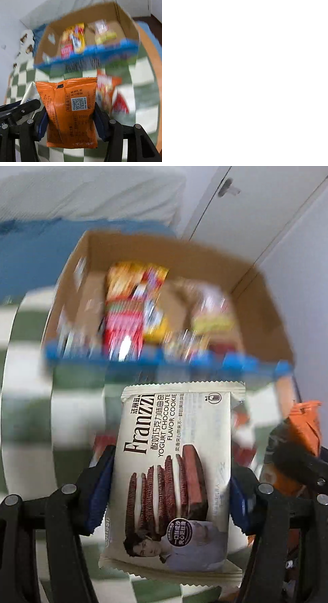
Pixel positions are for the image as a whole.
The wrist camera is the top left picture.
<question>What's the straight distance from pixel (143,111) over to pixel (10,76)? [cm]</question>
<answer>78.2</answer>
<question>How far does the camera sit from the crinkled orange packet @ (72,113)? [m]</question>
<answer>0.093</answer>
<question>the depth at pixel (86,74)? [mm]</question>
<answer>304</answer>
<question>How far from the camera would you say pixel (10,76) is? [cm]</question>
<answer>52.4</answer>
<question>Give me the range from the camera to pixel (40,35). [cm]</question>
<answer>125.6</answer>
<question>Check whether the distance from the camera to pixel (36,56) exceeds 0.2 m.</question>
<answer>yep</answer>
